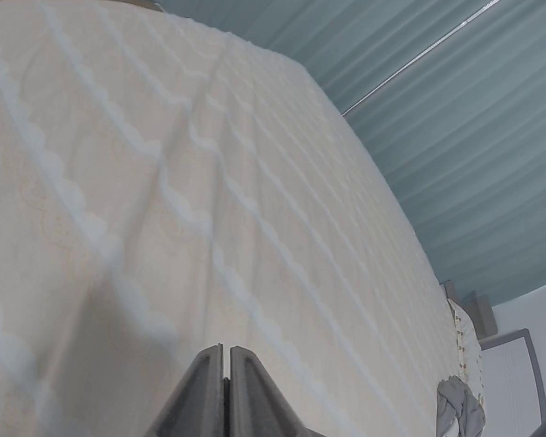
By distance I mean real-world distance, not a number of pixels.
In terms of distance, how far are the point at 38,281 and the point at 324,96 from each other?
41.59 inches

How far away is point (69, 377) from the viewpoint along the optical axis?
7.7cm

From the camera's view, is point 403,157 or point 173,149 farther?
point 403,157

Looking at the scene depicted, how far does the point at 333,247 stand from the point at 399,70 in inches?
46.75

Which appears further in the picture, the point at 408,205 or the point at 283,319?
the point at 408,205

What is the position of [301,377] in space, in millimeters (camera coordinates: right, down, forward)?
(31, 142, 196)

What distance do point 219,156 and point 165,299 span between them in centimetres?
15.9

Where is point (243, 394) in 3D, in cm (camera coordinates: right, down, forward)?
(-0.7, 5.2, 6.1)

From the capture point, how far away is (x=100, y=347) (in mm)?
97

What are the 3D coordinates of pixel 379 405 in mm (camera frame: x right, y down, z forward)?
(160, 254, 276)

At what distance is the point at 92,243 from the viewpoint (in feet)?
0.385

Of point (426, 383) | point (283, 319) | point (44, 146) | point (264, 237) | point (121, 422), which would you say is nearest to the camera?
point (121, 422)

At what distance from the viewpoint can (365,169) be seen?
813 millimetres

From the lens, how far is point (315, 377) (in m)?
0.209

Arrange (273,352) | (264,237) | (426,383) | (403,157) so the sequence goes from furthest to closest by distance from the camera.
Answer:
(403,157) > (426,383) > (264,237) > (273,352)

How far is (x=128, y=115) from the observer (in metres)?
0.182

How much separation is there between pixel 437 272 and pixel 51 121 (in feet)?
6.031

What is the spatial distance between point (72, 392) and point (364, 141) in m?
1.426

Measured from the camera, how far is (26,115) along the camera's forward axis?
0.110 m

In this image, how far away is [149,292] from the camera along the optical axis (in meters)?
0.132

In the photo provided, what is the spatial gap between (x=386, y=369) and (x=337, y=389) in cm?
15.9

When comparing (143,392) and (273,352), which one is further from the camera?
(273,352)

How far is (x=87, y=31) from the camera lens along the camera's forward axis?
0.595 feet
